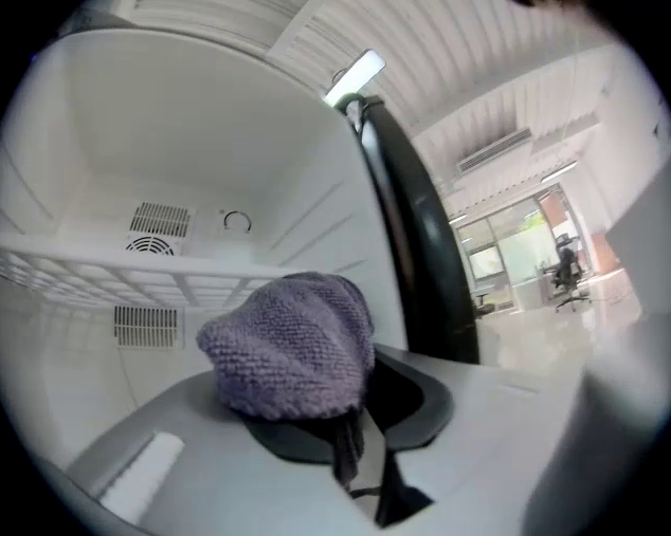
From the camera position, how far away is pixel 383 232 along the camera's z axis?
102 millimetres

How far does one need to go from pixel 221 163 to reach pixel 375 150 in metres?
0.20

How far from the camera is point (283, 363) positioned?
60 millimetres

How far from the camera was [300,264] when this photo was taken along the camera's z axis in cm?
15.8

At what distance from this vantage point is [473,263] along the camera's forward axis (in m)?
3.28

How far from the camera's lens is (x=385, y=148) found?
0.12 metres

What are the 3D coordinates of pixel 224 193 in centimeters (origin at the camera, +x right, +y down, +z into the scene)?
(-18.0, -12.0, 21.7)

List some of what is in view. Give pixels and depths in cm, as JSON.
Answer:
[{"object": "cloth", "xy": [292, 343], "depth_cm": 6.6}]

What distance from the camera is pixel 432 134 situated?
64.67 inches

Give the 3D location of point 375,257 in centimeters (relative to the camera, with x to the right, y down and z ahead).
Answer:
(2.6, -0.7, 10.1)

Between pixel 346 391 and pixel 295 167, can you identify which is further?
pixel 295 167

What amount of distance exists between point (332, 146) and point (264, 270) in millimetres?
140

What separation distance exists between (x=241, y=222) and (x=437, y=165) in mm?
3251

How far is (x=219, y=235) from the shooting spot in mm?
205

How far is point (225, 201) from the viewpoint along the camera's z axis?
22.1 cm

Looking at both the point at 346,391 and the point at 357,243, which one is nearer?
the point at 346,391

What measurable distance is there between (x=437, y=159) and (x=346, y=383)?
10.576 ft

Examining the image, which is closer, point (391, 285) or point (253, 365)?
point (253, 365)
